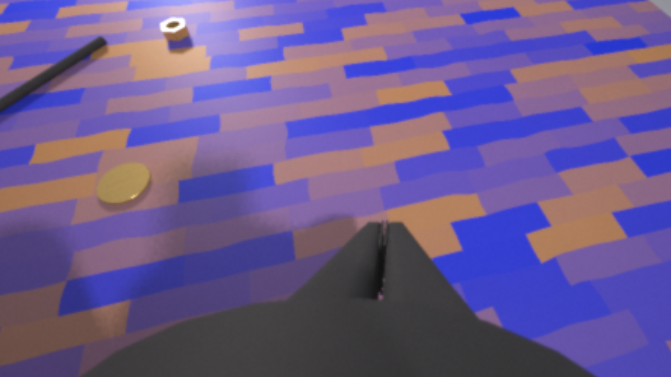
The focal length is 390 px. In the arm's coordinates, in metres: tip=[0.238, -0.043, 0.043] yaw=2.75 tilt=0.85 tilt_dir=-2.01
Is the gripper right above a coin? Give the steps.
Coin: pixel (123, 183)
Going straight down, the gripper lands at: (383, 286)
Error right in the image ~ -0.139 m
Error up in the image ~ 0.052 m
Image right, in the arm's axes = (cos(yaw), sin(yaw)) = (cos(2.75), sin(2.75)) = (-0.924, 0.382)
Image up, in the arm's axes = (-sin(yaw), cos(yaw)) = (-0.382, -0.924)
Move = error right * image right + error up * image up = -0.139 * (-0.924, 0.382) + 0.052 * (-0.382, -0.924) = (0.109, -0.101) m
New position = tip + move = (0.238, -0.043) + (0.109, -0.101) = (0.347, -0.144) m
Distance to move = sqrt(0.109**2 + (-0.101)**2) = 0.149 m
Lined up (within 0.02 m)? 0.149 >= 0.02, so no
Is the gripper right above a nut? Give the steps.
Nut: pixel (174, 29)
Going straight down, the gripper lands at: (383, 286)
Error right in the image ~ -0.156 m
Error up in the image ~ 0.182 m
Image right, in the arm's axes = (cos(yaw), sin(yaw)) = (cos(2.75), sin(2.75)) = (-0.924, 0.382)
Image up, in the arm's axes = (-sin(yaw), cos(yaw)) = (-0.382, -0.924)
Move = error right * image right + error up * image up = -0.156 * (-0.924, 0.382) + 0.182 * (-0.382, -0.924) = (0.075, -0.228) m
New position = tip + move = (0.238, -0.043) + (0.075, -0.228) = (0.313, -0.271) m
Distance to move = sqrt(0.075**2 + (-0.228)**2) = 0.240 m
Lined up (within 0.02 m)? 0.240 >= 0.02, so no
